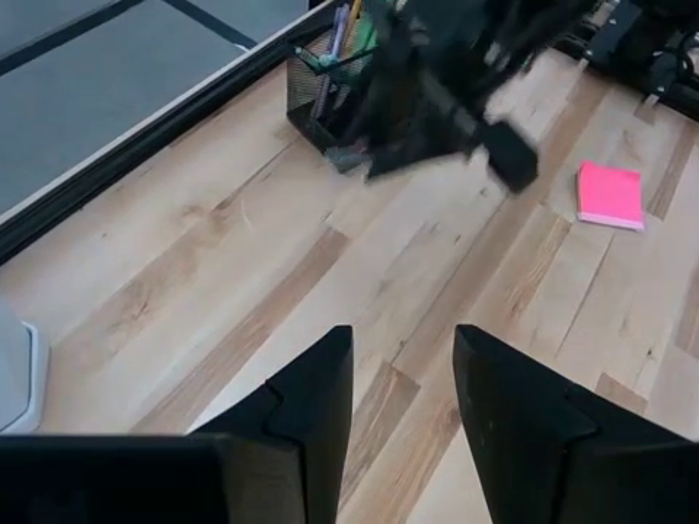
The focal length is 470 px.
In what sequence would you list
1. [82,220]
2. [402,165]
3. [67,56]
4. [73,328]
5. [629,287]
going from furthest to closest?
[67,56], [629,287], [82,220], [73,328], [402,165]

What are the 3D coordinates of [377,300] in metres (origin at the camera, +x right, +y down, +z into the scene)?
(0.027, 0.036, 0.444)

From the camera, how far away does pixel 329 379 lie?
0.077 m

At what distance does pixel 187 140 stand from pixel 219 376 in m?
0.265

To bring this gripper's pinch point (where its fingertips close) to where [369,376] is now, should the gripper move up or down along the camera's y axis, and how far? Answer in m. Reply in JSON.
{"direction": "down", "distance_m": 0.079}

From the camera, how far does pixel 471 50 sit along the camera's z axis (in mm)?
276

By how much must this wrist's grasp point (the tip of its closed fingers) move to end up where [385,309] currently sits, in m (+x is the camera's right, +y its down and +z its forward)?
(0.020, 0.024, 0.332)

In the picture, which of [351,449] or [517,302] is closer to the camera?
[351,449]

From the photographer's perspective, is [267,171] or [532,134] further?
[532,134]

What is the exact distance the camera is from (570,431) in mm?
59

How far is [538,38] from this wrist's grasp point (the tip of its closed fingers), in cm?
28.9

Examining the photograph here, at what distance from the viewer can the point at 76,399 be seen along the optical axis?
0.369 metres

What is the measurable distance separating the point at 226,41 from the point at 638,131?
5.634 ft

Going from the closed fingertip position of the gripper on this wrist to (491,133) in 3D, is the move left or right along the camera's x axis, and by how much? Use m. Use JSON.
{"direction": "right", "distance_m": 0.081}

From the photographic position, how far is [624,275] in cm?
49.5

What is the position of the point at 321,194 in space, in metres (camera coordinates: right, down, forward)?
(-0.030, -0.071, 0.501)

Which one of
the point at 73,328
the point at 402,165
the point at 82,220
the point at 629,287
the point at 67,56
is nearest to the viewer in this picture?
the point at 402,165

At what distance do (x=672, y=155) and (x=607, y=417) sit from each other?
0.691 meters

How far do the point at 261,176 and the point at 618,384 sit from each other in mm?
407

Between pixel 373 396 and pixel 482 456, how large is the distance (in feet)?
1.050

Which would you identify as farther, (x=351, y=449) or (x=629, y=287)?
(x=629, y=287)

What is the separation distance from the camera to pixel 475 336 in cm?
9.6

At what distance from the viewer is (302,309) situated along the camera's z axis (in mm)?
431

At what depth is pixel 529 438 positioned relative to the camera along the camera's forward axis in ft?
0.224

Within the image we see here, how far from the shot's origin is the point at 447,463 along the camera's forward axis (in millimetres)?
376

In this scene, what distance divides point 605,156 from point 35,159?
62.88 inches

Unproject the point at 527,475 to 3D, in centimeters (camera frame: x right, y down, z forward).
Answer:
(2.7, 3.2, 6.9)
